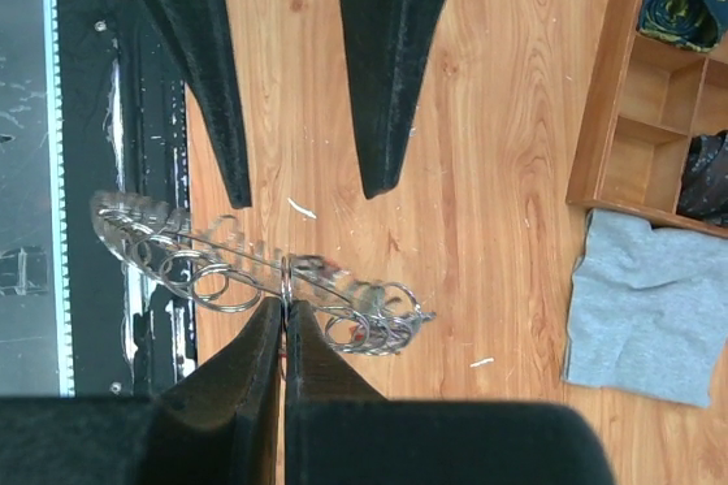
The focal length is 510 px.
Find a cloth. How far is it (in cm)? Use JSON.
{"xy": [648, 311], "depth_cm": 52.7}
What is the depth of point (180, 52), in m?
0.09
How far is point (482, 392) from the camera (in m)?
0.53
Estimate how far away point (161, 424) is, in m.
0.04
